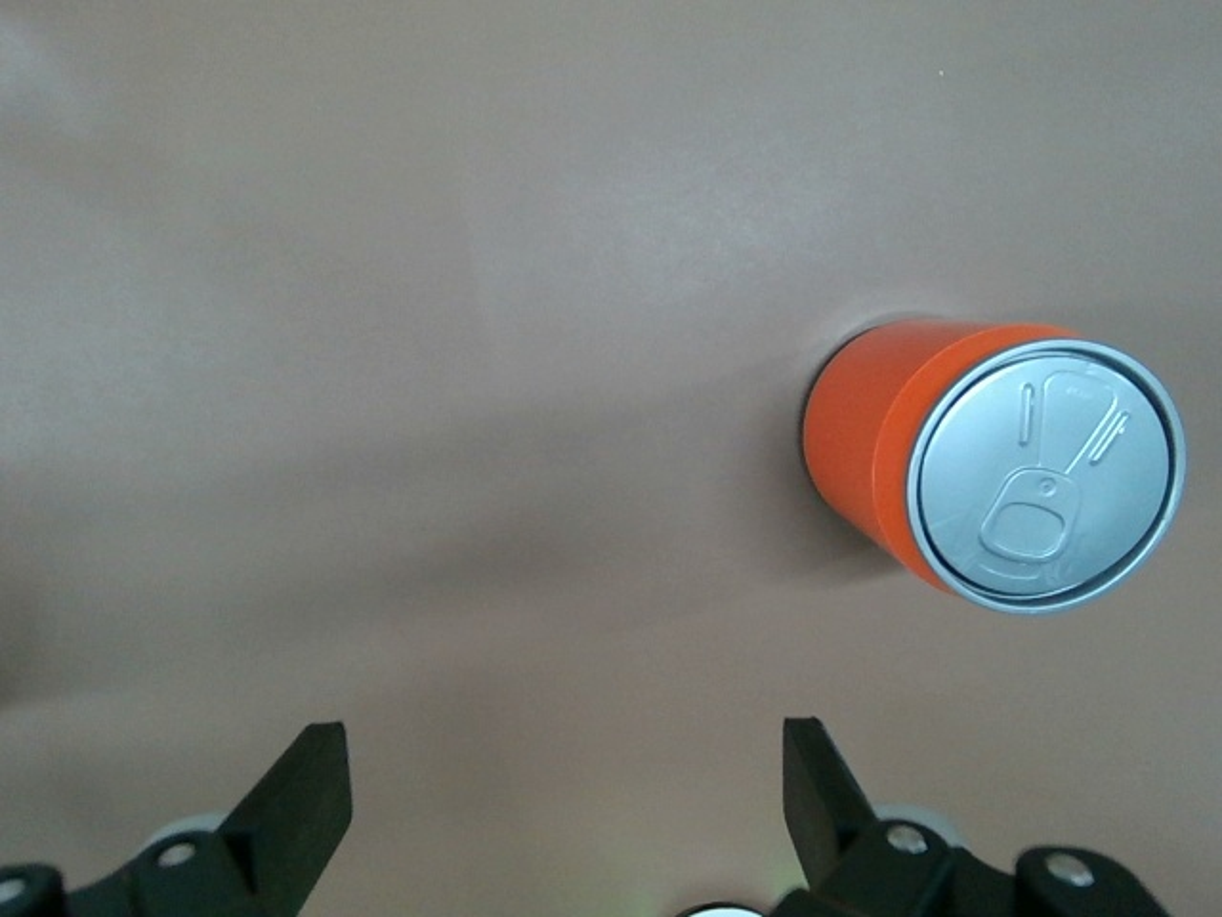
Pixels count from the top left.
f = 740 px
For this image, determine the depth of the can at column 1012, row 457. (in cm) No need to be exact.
Looks like 42cm.
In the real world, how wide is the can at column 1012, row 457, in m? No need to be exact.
roughly 0.16m
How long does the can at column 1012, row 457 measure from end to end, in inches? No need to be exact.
Roughly 10in.
